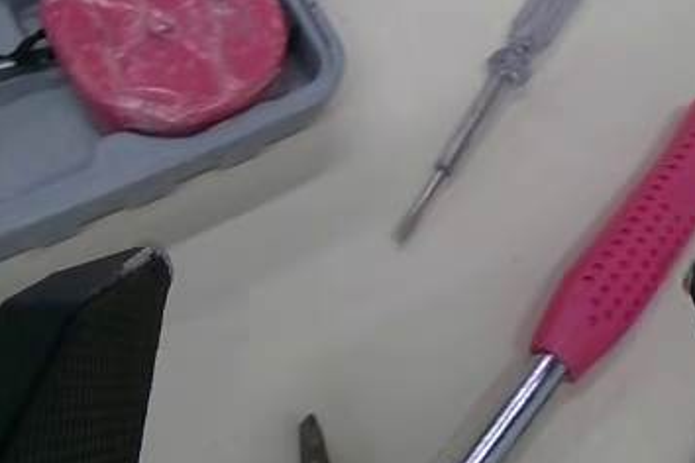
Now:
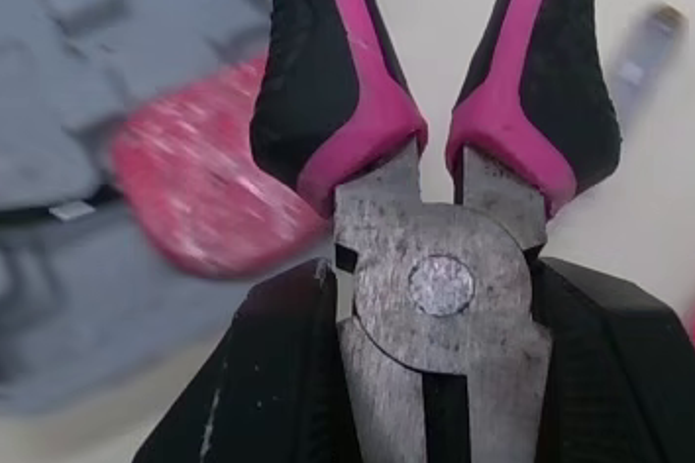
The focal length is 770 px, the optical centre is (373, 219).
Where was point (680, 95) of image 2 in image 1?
[608, 3]
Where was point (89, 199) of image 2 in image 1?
[12, 55]
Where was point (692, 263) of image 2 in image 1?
[621, 155]
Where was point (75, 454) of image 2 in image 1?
out of view
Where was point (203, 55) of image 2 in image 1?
out of view
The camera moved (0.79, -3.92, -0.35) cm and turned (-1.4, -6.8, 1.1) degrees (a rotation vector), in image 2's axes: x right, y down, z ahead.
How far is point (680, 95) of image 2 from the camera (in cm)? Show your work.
Same point in image 1: (608, 3)
Lens distortion: small
With the camera's turn undone = (608, 3) rotated by (1.4, 6.8, -1.1) degrees = (710, -33)
Parallax in y = -33 - 95 = -128 px
Pixels from centre = -33 - 219 = -252 px
Depth = (focal length * move down - pixels from centre * move ahead) / parallax = (770 * (-3.92) - (-252) * (-0.35)) / (-128) = (-3018.4 - 88.2) / (-128) = -3106.6 / (-128) = 24.3 cm
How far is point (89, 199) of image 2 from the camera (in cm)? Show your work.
Same point in image 1: (12, 55)
Lens distortion: small
With the camera's turn undone = (12, 55) rotated by (1.4, 6.8, -1.1) degrees = (113, 49)
Parallax in y = 49 - 199 = -150 px
Pixels from centre = 49 - 219 = -170 px
Depth = (focal length * move down - pixels from centre * move ahead) / parallax = (770 * (-3.92) - (-170) * (-0.35)) / (-150) = (-3018.4 - 59.5) / (-150) = -3077.9 / (-150) = 20.5 cm
